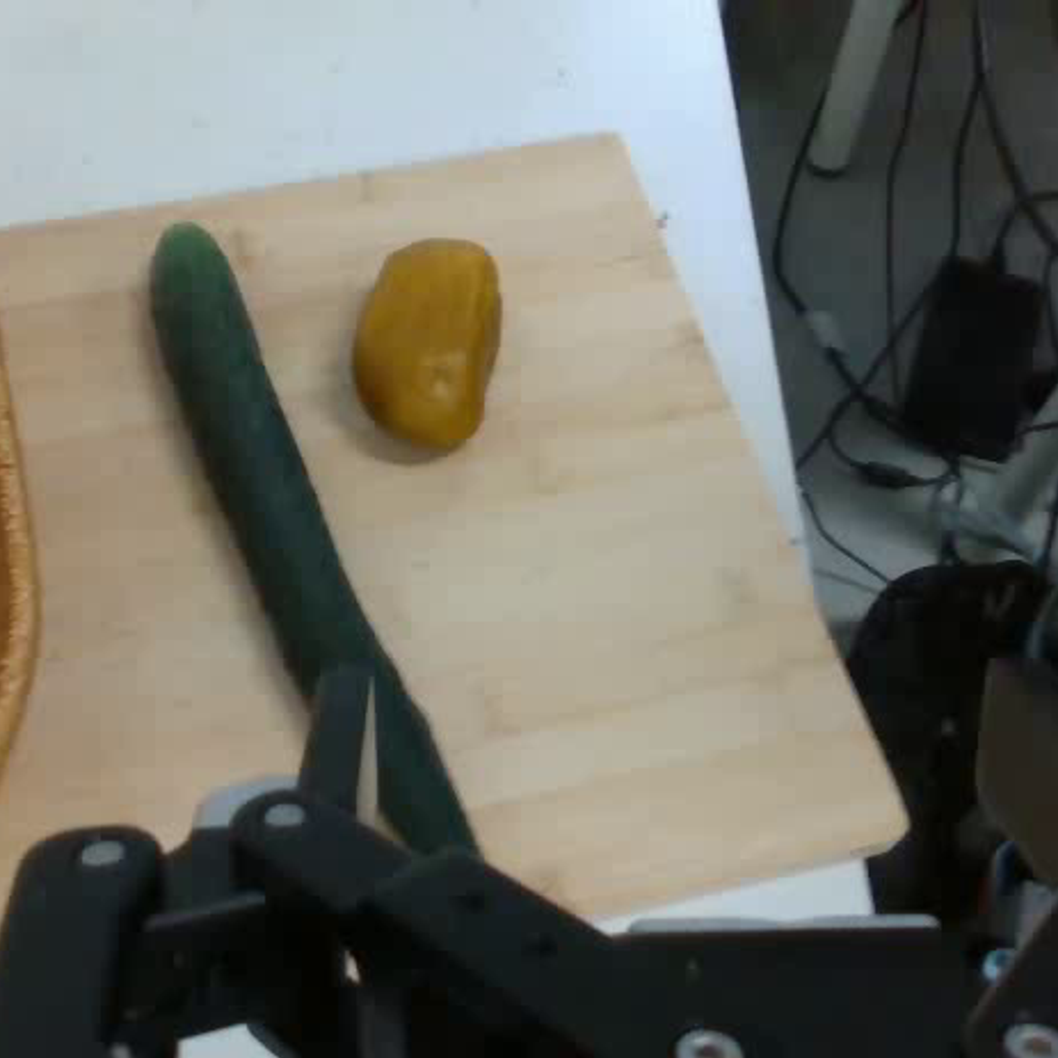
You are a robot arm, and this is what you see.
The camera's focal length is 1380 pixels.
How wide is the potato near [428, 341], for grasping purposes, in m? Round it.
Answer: 0.06 metres
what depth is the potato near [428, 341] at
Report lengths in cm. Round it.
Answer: 54 centimetres
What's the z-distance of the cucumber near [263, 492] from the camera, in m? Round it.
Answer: 0.52 metres
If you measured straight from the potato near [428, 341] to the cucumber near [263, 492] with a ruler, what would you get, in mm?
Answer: 89 millimetres
